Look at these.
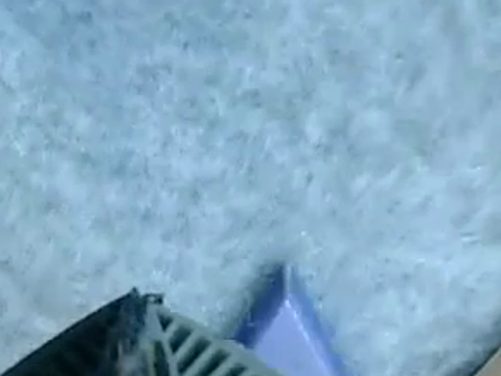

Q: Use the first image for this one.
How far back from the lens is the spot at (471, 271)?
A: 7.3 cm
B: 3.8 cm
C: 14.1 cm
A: C
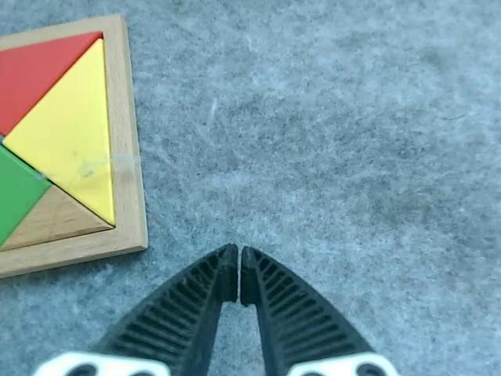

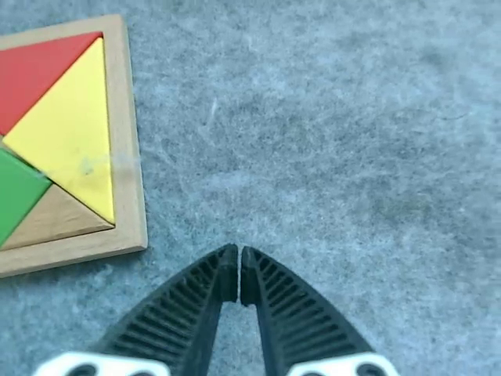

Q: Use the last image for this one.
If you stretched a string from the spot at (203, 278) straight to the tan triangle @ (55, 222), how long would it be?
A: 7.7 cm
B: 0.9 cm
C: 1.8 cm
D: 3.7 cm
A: A
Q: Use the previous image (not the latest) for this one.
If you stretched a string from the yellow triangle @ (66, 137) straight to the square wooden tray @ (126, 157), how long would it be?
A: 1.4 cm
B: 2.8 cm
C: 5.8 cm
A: B
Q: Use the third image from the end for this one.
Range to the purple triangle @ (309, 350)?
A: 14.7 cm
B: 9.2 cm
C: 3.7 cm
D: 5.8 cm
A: A
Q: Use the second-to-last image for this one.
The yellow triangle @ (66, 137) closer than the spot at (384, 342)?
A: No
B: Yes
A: A
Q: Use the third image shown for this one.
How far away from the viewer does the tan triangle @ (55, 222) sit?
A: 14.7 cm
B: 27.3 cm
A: A
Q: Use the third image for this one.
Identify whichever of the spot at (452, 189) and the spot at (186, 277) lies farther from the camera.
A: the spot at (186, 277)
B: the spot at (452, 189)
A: B
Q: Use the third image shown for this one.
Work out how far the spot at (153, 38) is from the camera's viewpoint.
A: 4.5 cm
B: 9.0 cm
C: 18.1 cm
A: C
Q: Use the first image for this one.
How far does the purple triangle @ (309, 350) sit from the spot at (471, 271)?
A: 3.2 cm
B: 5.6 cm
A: A
